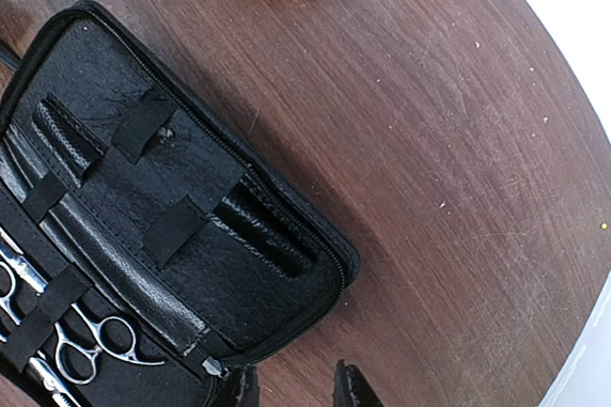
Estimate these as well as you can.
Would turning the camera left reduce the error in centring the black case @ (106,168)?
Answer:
yes
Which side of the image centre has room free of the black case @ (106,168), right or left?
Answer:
right
